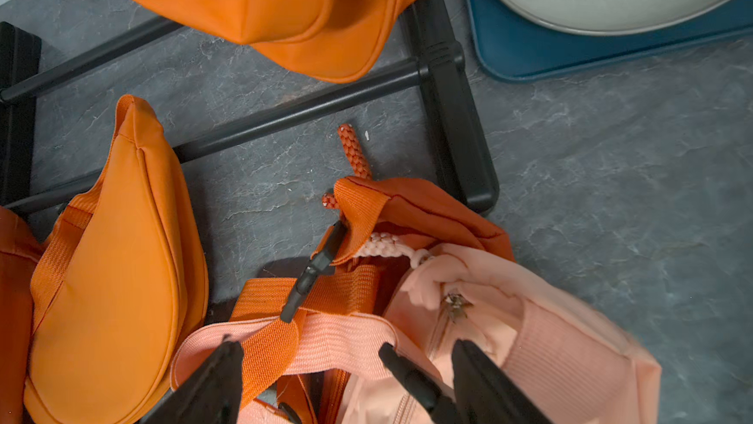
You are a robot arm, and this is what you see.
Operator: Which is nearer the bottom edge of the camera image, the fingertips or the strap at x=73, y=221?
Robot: The fingertips are closer to the bottom edge than the strap at x=73, y=221.
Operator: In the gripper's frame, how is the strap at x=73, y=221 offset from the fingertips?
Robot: Move 32.0 cm left, 9.0 cm down and 21.8 cm forward.
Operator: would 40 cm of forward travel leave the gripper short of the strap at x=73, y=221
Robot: Nope.
